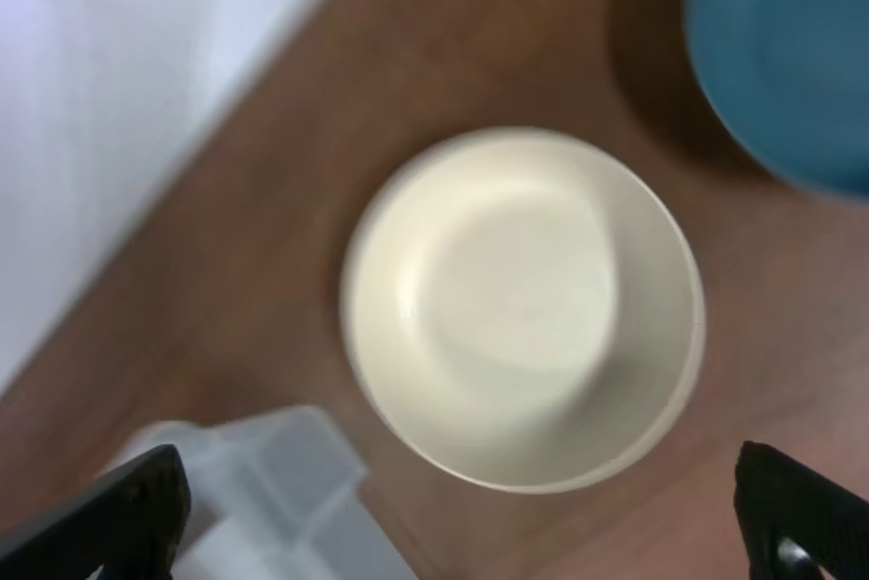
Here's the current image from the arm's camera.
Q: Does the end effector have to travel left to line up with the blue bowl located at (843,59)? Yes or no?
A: No.
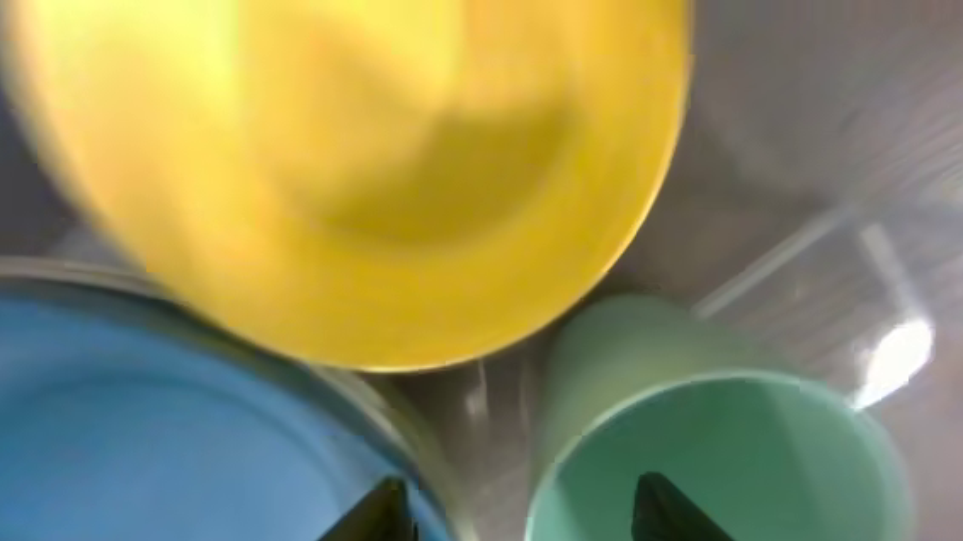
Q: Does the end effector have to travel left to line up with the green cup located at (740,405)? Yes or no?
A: No.
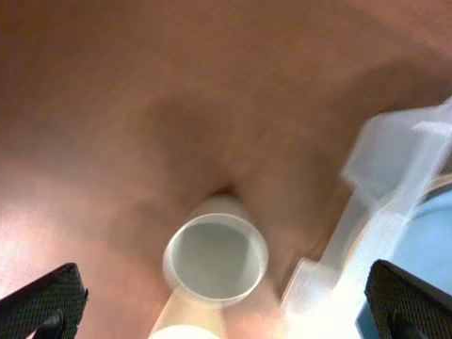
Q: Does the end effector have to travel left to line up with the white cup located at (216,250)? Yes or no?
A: Yes.
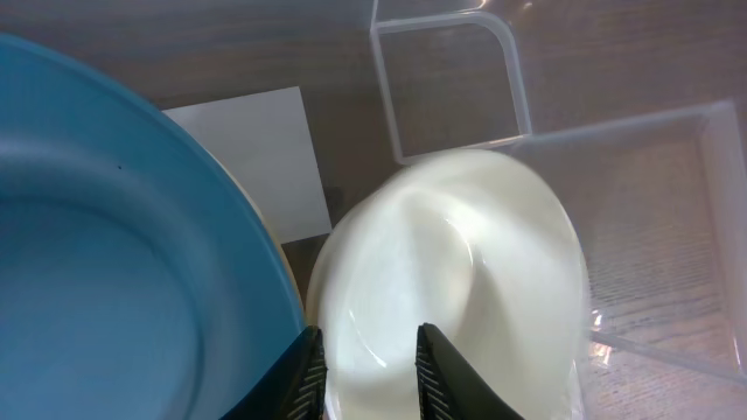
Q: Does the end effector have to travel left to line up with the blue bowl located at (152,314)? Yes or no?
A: Yes.
